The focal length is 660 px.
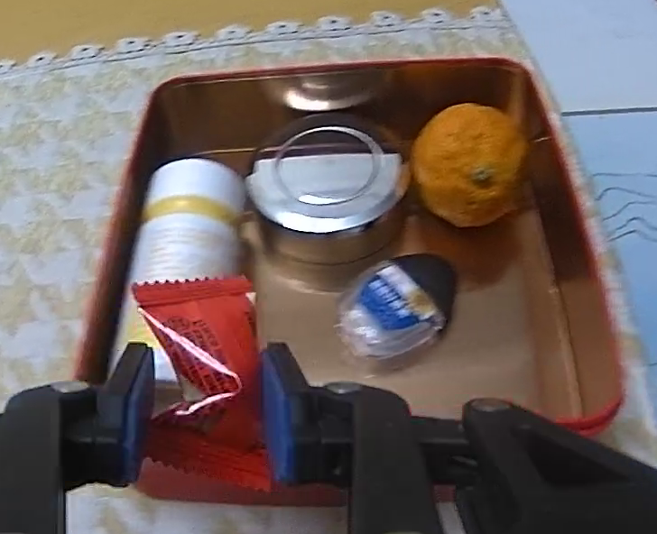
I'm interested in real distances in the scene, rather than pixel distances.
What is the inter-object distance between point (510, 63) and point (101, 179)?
227mm

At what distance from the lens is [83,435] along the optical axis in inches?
3.59

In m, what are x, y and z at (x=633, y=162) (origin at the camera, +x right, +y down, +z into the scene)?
(0.172, -0.053, 0.344)

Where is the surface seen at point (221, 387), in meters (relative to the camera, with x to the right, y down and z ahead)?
(-0.021, 0.024, 0.132)

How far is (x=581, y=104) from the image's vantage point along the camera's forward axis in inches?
14.75

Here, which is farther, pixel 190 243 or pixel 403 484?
pixel 190 243

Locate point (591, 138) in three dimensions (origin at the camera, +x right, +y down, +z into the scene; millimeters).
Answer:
(152, -69, 358)

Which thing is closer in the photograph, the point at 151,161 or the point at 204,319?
the point at 204,319

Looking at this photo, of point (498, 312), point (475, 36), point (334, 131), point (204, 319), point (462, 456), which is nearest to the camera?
point (462, 456)

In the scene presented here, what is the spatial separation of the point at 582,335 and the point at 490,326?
0.148ft

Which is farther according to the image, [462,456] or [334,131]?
[334,131]

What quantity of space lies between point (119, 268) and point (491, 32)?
29.3 cm

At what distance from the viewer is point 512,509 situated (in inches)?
2.81

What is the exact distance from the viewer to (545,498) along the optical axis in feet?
0.228

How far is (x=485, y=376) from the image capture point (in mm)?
272

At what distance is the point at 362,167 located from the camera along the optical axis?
1.010 feet

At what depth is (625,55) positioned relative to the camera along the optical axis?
1.316 feet

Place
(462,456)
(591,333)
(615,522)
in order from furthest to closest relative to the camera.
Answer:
(591,333) → (462,456) → (615,522)

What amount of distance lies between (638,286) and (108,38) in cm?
38.1

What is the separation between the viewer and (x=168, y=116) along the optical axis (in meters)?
0.316

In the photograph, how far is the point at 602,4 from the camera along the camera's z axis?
1.436 ft

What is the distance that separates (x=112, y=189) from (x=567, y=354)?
0.248 metres

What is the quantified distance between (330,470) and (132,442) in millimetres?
30
